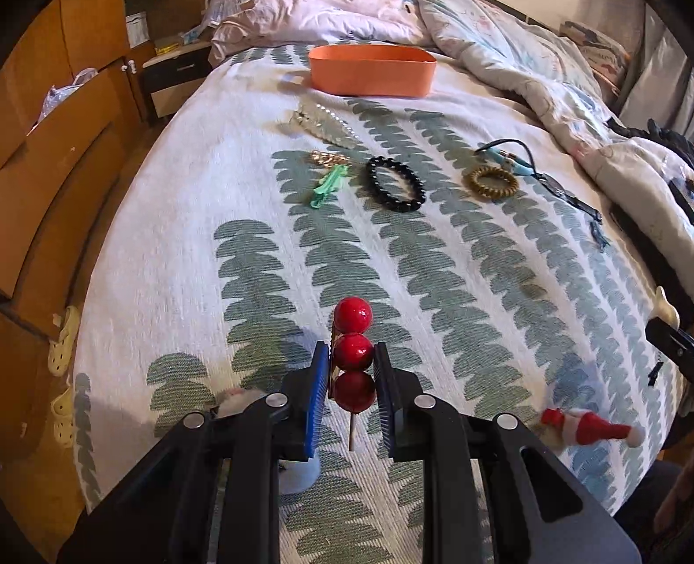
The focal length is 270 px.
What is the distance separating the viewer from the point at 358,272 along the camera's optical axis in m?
0.188

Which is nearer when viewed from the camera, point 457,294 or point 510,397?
point 510,397

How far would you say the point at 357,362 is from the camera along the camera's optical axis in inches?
4.47

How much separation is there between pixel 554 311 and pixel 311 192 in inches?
8.99

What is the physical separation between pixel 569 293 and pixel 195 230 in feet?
1.032

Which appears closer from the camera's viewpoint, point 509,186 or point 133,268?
point 133,268

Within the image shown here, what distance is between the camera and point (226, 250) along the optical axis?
0.602 feet

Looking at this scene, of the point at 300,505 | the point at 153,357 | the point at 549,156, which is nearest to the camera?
the point at 300,505

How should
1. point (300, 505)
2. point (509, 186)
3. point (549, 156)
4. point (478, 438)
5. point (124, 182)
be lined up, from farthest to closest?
1. point (124, 182)
2. point (549, 156)
3. point (509, 186)
4. point (300, 505)
5. point (478, 438)

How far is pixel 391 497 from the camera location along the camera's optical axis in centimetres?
11.3

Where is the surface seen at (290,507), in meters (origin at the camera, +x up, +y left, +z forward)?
(-0.120, 0.030, 0.106)

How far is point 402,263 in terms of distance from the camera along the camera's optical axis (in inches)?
7.68

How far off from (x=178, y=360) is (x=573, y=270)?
1.041 ft

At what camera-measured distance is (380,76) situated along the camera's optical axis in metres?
0.314

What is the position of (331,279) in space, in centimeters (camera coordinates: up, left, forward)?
(0.2, 1.0, 18.3)

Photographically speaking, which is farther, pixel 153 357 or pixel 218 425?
pixel 153 357

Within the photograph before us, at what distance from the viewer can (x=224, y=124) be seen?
0.913ft

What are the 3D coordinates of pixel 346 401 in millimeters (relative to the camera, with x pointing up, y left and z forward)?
(-51, 0, 109)

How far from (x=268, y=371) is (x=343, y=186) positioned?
17.0 centimetres

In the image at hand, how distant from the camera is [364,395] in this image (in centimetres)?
10.8

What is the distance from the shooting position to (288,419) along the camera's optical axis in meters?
0.072

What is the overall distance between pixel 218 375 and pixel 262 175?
17.8cm

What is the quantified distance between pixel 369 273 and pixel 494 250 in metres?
0.108
